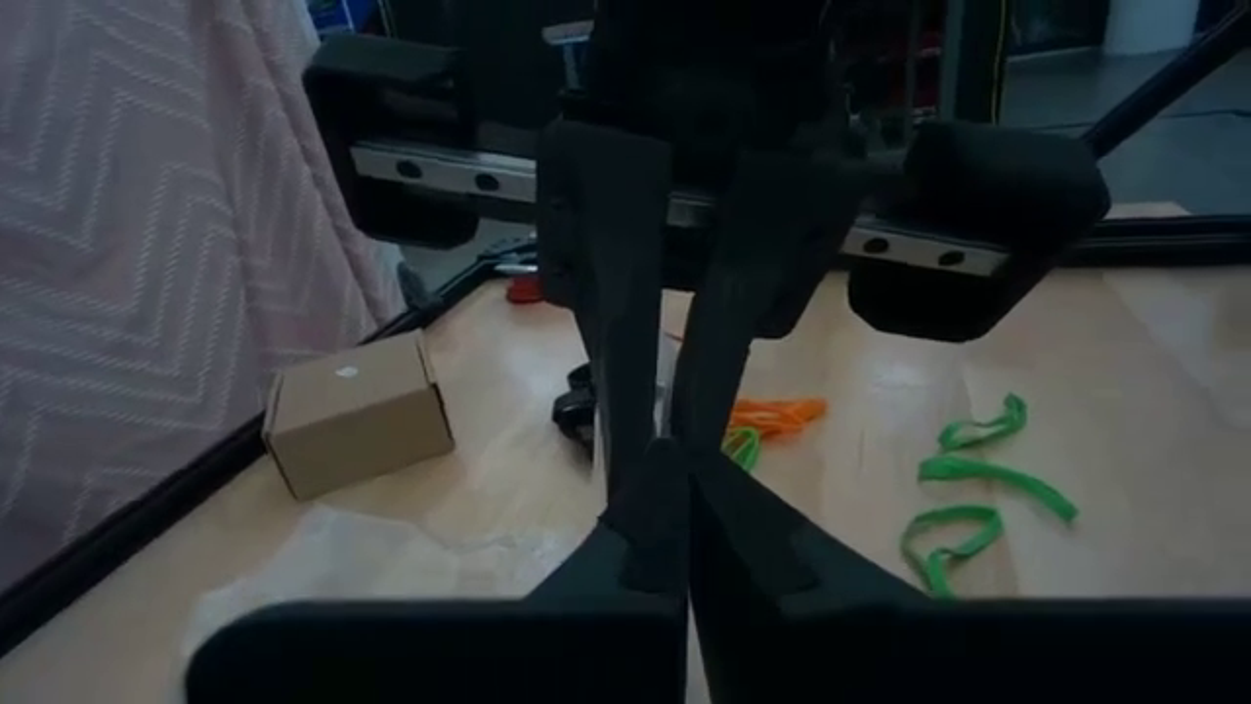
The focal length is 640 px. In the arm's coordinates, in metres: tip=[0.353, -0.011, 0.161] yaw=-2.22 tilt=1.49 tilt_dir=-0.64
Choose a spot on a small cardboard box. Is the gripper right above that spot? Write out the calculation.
Small cardboard box: pixel (354, 417)
Where the gripper would land: below the picture
Gap right in the picture ≈ -0.192 m
Gap up in the picture ≈ 0.247 m
Picture right, in the arm's axes = (cos(yaw), sin(yaw)) = (cos(-2.22), sin(-2.22)) = (-0.605, -0.797)
Picture up, in the arm's axes = (-sin(yaw), cos(yaw)) = (0.797, -0.605)
Move = gap right × picture right + gap up × picture up = -0.192 × (-0.605, -0.797) + 0.247 × (0.797, -0.605) = (0.313, 0.004) m
New position = tip + move = (0.353, -0.011) + (0.313, 0.004) = (0.666, -0.007) m
Length of the move = √(0.313² + 0.004²) = 0.313 m
Lined up (within 0.02 m)? 0.313 ≥ 0.02, so no
